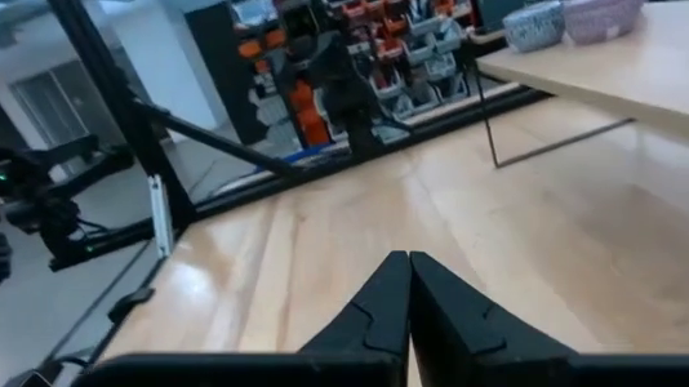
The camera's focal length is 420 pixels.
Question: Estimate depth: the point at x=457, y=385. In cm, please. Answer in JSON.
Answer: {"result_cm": 6.5}

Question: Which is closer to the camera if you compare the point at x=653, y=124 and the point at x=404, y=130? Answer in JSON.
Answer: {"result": "point at x=653, y=124"}

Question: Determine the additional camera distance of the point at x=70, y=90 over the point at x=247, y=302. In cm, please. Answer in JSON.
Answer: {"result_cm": 386.9}

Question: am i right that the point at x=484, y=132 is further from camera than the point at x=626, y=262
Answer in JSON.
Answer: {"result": true}

